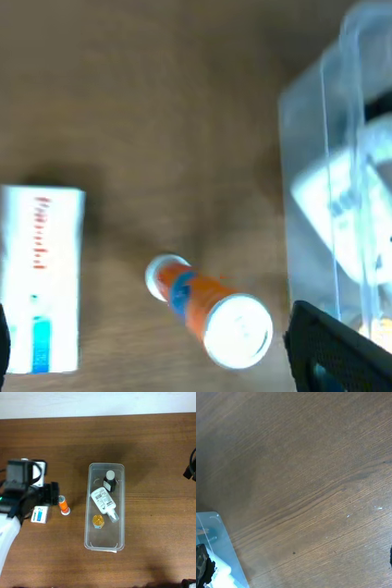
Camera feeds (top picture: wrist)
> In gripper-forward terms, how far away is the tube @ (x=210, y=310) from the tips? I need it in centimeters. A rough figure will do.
Approx. 3 centimeters.
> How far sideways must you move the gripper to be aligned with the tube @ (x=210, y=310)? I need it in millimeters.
Right: 24 millimeters.
